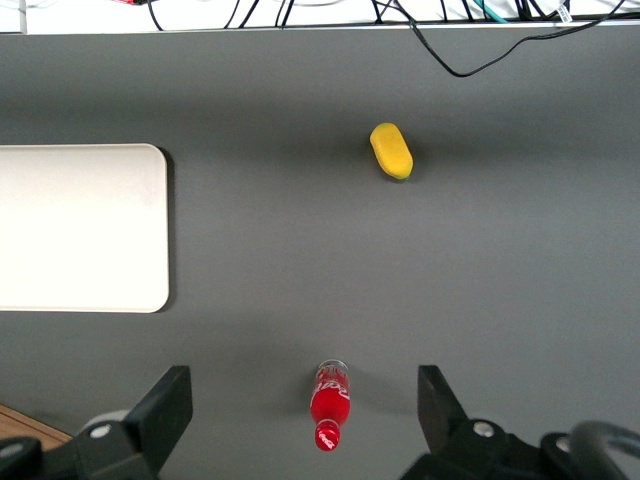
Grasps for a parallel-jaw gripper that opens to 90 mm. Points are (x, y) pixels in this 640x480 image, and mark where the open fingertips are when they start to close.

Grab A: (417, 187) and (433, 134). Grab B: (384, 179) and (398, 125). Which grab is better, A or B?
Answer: B

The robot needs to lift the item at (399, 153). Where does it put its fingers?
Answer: [[371, 171], [407, 135]]

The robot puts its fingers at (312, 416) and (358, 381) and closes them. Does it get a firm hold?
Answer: No

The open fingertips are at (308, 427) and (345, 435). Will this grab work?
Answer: Yes

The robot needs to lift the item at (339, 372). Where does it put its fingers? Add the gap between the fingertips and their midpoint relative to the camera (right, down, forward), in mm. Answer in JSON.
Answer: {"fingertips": [[307, 417], [349, 421]], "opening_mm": 50, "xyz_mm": [4, 212, 453]}

